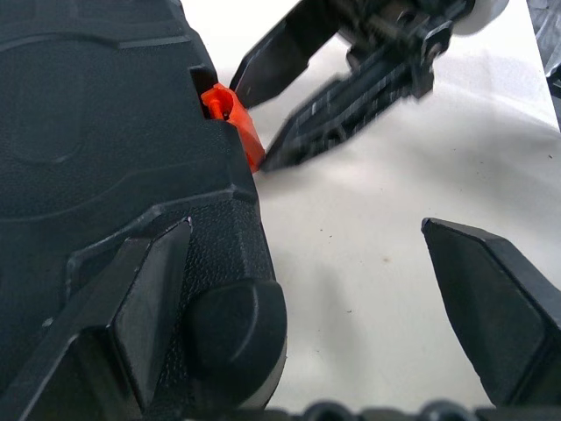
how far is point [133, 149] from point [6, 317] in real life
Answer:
approx. 61 mm
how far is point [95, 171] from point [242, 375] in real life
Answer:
approx. 79 mm
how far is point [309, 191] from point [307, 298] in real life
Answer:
approx. 60 mm
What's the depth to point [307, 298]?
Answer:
approx. 151 mm
